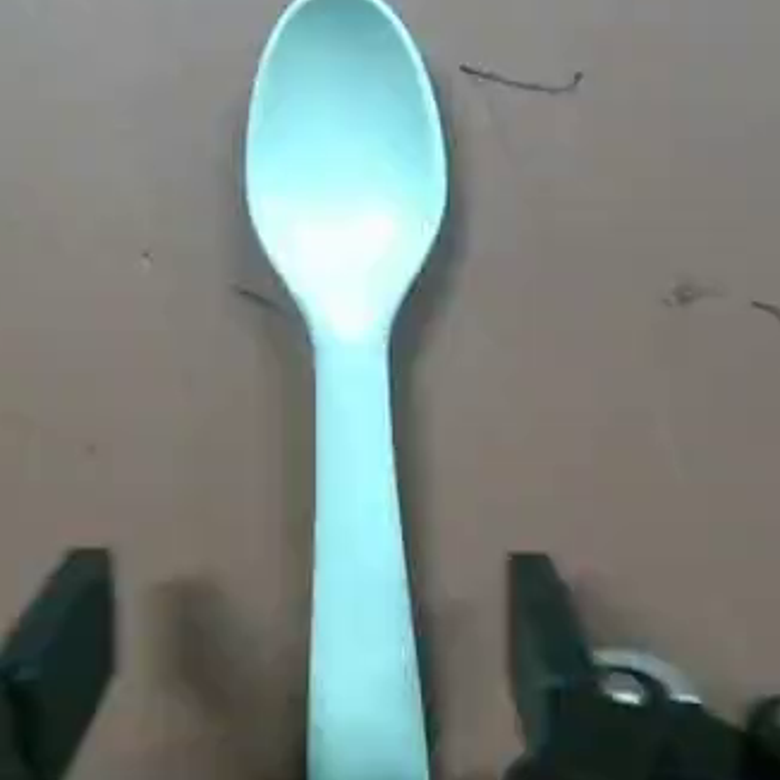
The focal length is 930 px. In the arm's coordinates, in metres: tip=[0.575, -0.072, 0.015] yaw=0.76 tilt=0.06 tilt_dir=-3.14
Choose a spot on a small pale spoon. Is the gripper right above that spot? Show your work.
Small pale spoon: pixel (348, 192)
Spot straight below the gripper: (316, 582)
Error right in the picture ≈ 0.007 m
Error up in the picture ≈ 0.065 m
Picture right, in the arm's axes = (cos(yaw), sin(yaw)) = (cos(0.76), sin(0.76)) = (0.725, 0.689)
Picture up, in the arm's axes = (-sin(yaw), cos(yaw)) = (-0.689, 0.725)
Move = error right × picture right + error up × picture up = 0.007 × (0.725, 0.689) + 0.065 × (-0.689, 0.725) = (-0.040, 0.052) m
Goal = tip + move = (0.575, -0.072) + (-0.040, 0.052) = (0.535, -0.020) m
Length of the move = √((-0.040)² + 0.052²) = 0.066 m
Lined up (within 0.02 m)? 0.066 ≥ 0.02, so no
